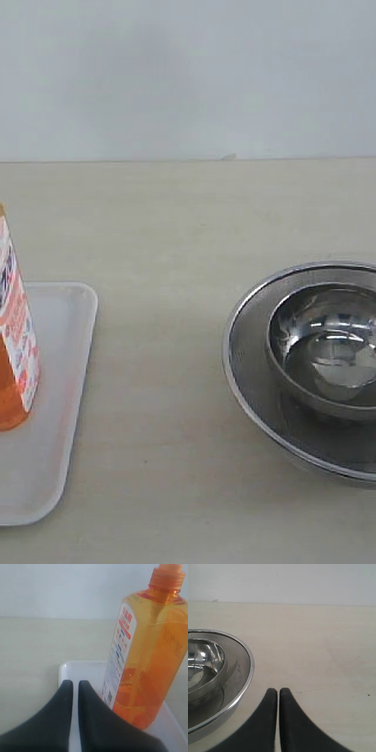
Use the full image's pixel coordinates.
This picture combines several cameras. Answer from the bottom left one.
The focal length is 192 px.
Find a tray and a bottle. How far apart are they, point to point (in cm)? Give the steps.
Tray: at (83, 670), depth ≈ 43.4 cm
Bottle: at (154, 662), depth ≈ 24.6 cm
Gap in the image plane ≈ 9.0 cm
Depth gap = 43.4 - 24.6 = 18.8 cm
Straight-line distance = sqrt(gap in the image plane^2 + depth gap^2) = sqrt(9.0^2 + 18.8^2) = 20.8 cm
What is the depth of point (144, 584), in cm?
62.0
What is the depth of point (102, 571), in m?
0.589
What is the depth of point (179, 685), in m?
0.409
